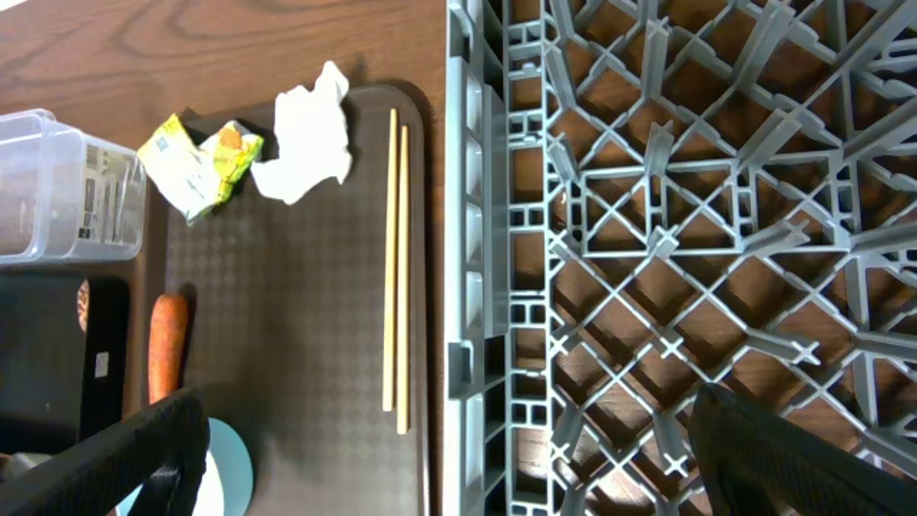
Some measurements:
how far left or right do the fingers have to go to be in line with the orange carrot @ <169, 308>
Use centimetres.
26.1 cm to the left

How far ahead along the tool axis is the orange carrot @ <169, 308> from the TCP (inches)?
about 11.4 in

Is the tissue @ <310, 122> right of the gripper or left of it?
left

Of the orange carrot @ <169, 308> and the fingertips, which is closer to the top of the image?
the orange carrot @ <169, 308>

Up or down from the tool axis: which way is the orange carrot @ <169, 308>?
down

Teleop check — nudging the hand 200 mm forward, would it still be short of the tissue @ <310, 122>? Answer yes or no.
yes

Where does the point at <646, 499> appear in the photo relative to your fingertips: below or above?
below

